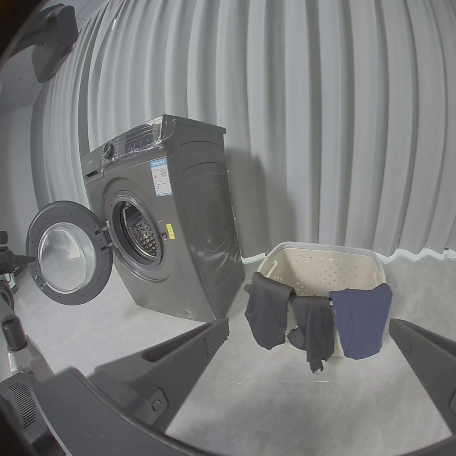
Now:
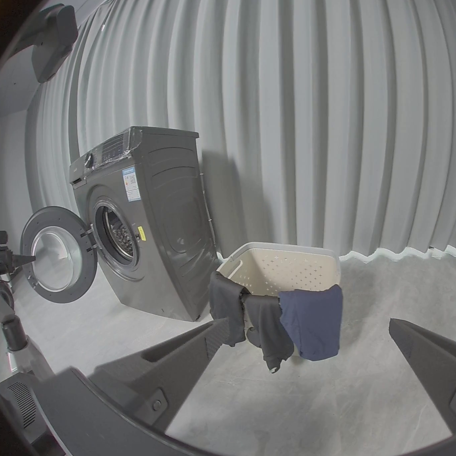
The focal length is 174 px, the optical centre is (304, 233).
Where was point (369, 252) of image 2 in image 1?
[389, 253]
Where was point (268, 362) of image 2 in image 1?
[312, 363]
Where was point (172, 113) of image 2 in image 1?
[193, 108]
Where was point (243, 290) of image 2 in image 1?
[292, 291]
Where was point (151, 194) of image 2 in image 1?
[182, 188]
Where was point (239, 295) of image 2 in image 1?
[288, 297]
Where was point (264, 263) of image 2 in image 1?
[298, 263]
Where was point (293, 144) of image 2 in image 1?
[320, 144]
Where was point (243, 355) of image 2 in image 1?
[276, 358]
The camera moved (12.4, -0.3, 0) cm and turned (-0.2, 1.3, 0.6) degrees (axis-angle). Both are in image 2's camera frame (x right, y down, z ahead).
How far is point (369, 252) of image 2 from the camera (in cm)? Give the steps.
In image 1: (389, 253)
Lens distortion: too large to triangulate
Depth ≈ 115.6 cm
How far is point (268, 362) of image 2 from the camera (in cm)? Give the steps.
In image 1: (312, 363)
Lens distortion: too large to triangulate
Depth ≈ 42.8 cm
